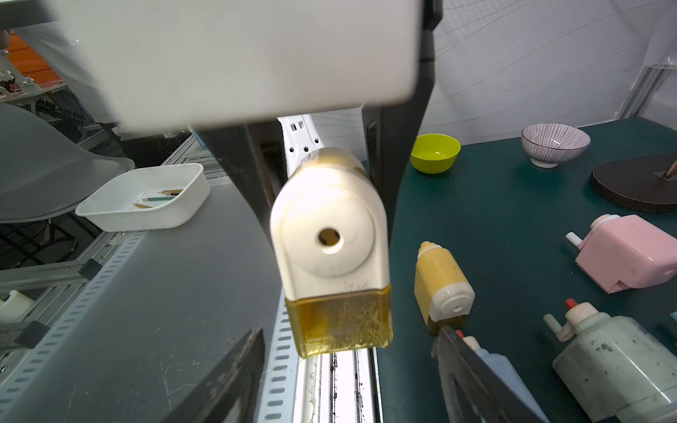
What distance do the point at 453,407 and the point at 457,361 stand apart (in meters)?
0.018

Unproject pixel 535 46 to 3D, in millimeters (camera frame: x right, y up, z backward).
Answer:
(403, 319, -509)

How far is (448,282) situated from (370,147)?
0.214 meters

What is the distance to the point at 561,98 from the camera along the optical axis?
0.569 meters

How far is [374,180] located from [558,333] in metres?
0.321

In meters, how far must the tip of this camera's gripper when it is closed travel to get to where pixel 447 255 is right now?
0.232

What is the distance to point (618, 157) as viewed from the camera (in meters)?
0.523

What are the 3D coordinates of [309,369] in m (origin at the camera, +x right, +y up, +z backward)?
(-0.047, -0.187, -0.291)

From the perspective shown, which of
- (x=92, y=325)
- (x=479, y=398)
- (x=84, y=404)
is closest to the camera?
(x=479, y=398)

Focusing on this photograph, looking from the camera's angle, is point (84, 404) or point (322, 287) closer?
point (322, 287)

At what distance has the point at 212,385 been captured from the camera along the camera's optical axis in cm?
6.5

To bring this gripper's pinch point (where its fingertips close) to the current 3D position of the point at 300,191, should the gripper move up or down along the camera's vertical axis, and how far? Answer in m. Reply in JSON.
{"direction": "up", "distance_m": 0.055}

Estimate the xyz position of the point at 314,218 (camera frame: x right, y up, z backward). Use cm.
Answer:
(-1.1, -0.4, -7.9)

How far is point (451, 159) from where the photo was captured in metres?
0.514

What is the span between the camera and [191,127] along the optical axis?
5.4cm

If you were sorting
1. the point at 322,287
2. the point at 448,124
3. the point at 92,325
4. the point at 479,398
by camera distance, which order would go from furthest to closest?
the point at 448,124 > the point at 92,325 > the point at 322,287 > the point at 479,398

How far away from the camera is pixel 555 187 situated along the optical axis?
47.7cm

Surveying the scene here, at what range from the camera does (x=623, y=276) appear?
294 mm

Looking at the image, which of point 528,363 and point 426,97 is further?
point 528,363

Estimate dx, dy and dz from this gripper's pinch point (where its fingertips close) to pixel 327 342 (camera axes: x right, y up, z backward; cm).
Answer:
(-1.0, -0.6, -1.1)

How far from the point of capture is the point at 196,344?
0.326m

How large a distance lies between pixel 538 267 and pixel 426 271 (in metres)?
0.204

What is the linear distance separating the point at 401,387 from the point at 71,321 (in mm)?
513

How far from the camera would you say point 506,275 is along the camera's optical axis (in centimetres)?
35.4

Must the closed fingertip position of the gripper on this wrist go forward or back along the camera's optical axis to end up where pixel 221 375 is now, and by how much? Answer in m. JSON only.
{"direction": "back", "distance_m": 0.027}

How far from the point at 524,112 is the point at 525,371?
21.85 inches

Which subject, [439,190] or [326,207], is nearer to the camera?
[326,207]
